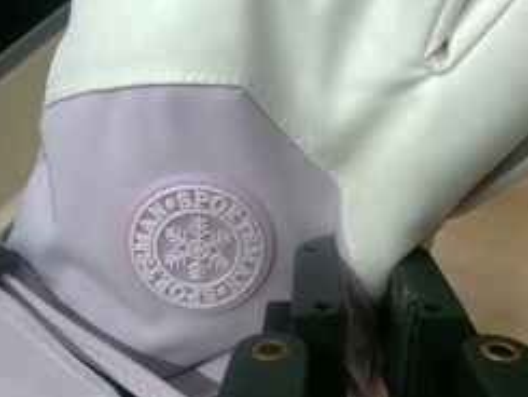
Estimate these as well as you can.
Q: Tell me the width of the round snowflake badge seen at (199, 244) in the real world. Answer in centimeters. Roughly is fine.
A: Best guess: 3 centimeters.
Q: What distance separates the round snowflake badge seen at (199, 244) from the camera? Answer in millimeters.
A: I'd say 95 millimeters.
